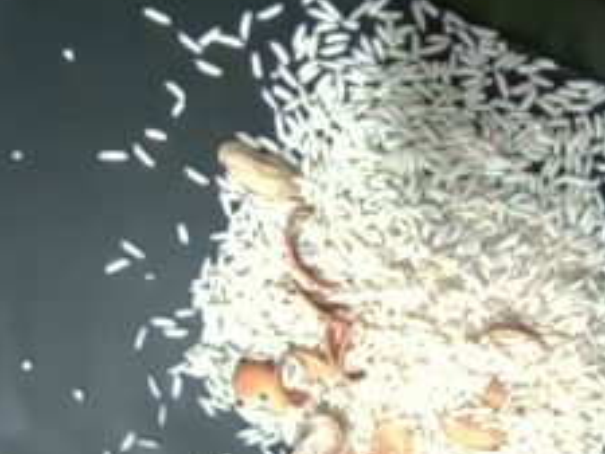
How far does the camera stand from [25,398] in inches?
9.19

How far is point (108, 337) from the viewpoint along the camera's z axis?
0.752ft

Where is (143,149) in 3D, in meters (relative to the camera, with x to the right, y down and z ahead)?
(-0.037, -0.018, 0.223)

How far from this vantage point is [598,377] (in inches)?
8.48

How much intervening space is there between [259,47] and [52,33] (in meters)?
0.049

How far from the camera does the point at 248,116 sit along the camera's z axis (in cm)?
21.9

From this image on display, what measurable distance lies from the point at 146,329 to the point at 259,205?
1.68 inches

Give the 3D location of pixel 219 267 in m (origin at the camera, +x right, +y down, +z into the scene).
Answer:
(-0.020, 0.010, 0.223)

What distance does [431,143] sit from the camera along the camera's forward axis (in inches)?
8.45

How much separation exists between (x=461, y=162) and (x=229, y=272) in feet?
0.208

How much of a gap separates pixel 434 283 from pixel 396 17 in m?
0.065

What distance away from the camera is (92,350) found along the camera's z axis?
0.230 meters

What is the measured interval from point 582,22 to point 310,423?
0.120 metres

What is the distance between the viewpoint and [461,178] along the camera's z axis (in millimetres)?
214

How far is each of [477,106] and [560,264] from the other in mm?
45

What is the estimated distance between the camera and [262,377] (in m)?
0.224

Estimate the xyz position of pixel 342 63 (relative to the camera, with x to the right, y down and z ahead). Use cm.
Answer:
(1.1, -3.9, 21.6)

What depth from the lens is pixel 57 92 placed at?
8.82 inches
